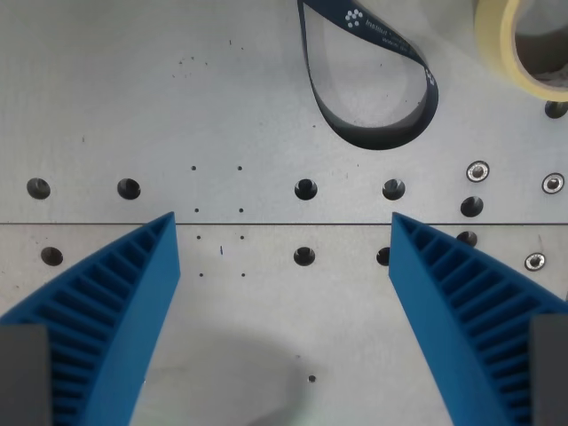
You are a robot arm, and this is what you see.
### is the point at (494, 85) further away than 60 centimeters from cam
no

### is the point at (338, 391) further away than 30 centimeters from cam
yes

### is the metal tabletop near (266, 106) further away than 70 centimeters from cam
no

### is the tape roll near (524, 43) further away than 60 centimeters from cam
no

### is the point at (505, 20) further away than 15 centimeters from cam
yes

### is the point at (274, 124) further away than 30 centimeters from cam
yes

